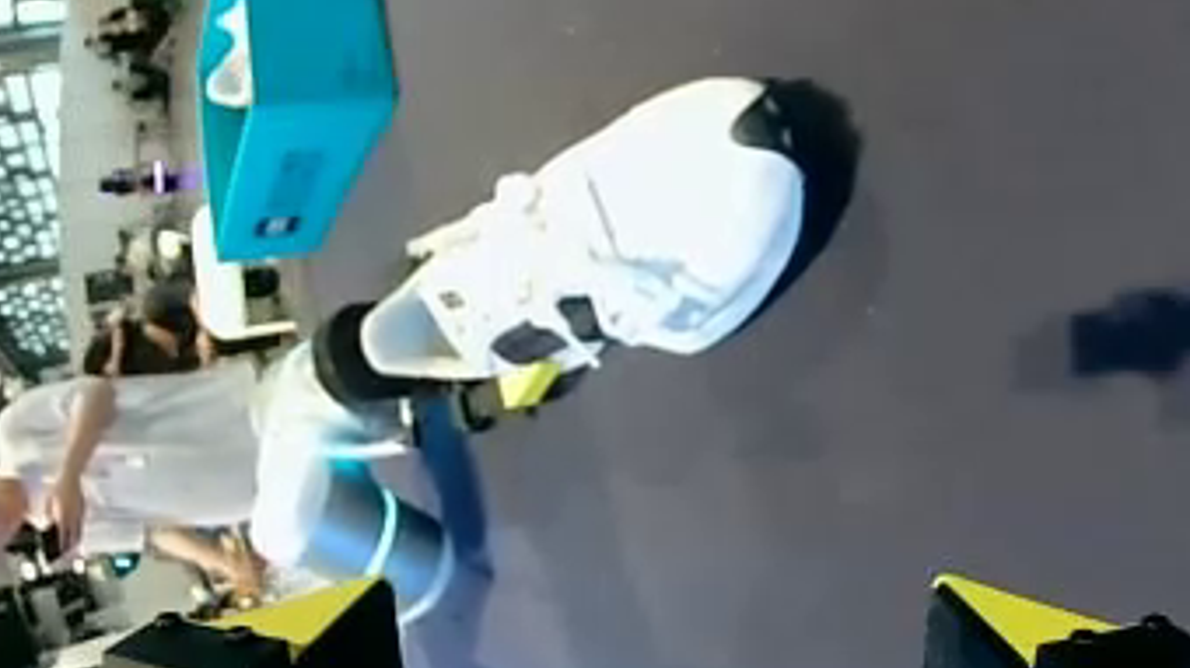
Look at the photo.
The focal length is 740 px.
Query: Compute the depth of the shoe near 652,239 in camera coordinates.
A: 30.1 cm B: 8.2 cm C: 15.7 cm D: 4.3 cm
Result: A
Query: To grasp the shoe near 652,239, what opening width is needed?
A: 9.0 cm B: 6.1 cm
Result: A
